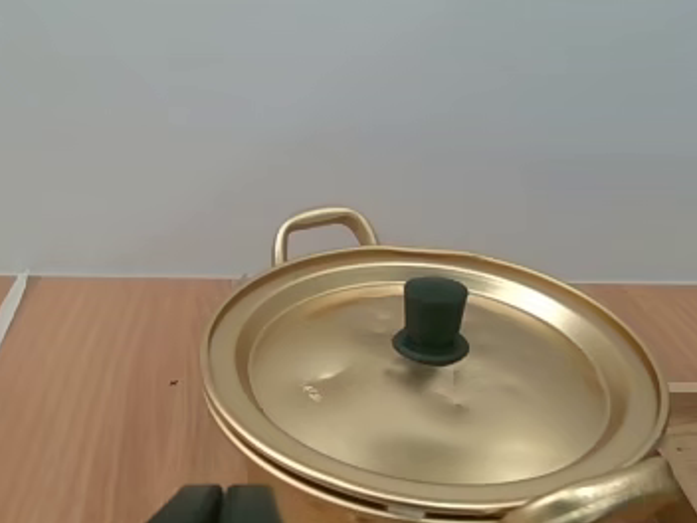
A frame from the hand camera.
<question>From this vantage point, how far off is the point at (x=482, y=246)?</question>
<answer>Roughly 49.9 cm.</answer>
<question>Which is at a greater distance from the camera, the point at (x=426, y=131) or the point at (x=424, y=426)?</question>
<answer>The point at (x=426, y=131).</answer>
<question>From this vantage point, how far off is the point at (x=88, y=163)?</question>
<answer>Roughly 45.2 cm.</answer>
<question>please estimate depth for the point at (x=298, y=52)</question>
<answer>Roughly 43.4 cm.</answer>
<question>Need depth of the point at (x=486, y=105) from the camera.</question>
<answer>Roughly 45.7 cm.</answer>
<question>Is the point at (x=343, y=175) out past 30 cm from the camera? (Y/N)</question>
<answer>Y.</answer>
